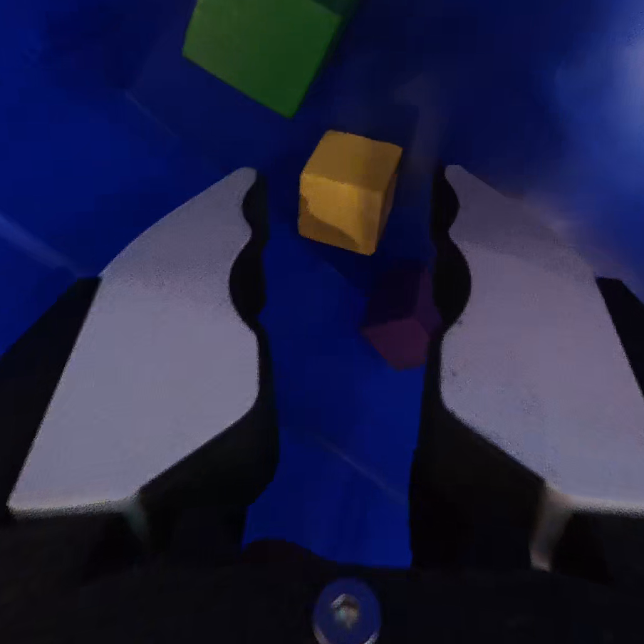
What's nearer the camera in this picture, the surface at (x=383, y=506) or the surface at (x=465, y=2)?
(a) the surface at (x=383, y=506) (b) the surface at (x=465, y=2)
b

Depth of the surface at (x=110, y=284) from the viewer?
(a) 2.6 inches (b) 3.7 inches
b

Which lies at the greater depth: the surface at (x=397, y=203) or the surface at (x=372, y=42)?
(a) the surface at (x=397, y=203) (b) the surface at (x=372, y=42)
a

